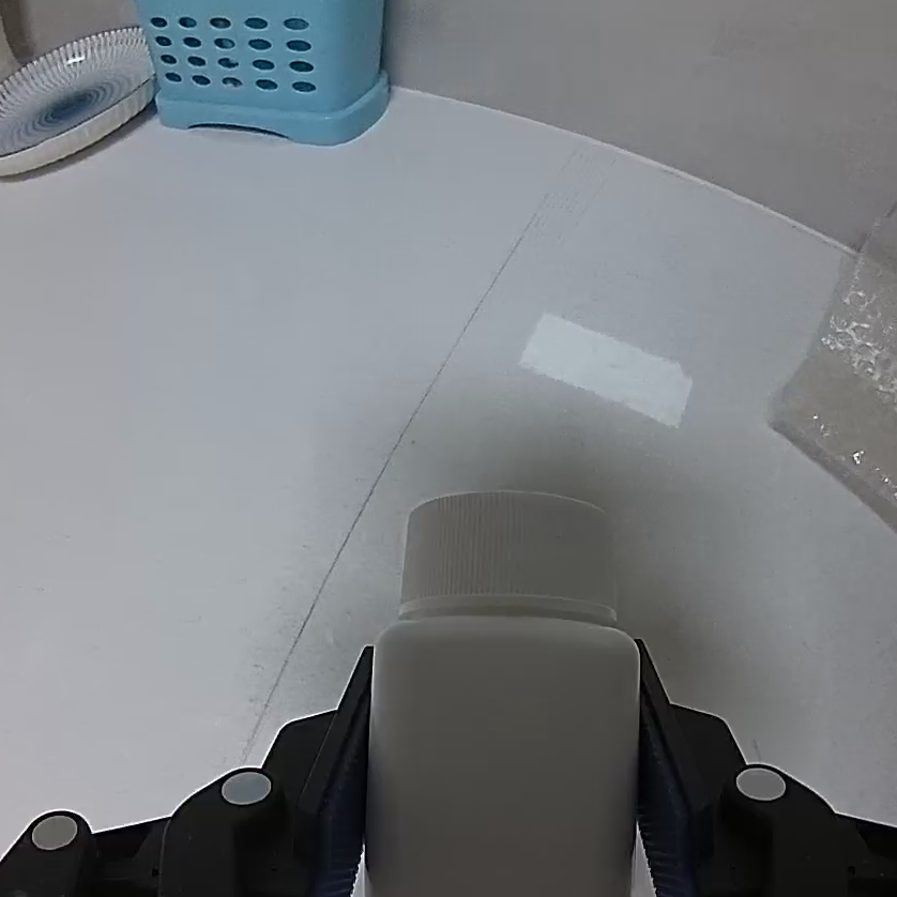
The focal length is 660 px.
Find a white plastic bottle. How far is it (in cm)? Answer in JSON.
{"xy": [502, 749], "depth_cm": 9.2}
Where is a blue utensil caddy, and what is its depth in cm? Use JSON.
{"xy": [264, 30], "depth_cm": 27.5}
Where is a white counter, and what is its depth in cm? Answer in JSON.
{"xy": [76, 471], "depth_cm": 24.8}
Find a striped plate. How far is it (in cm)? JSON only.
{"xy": [61, 100], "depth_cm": 35.0}
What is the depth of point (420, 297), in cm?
30.1
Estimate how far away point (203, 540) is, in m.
0.242
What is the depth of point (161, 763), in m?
0.206
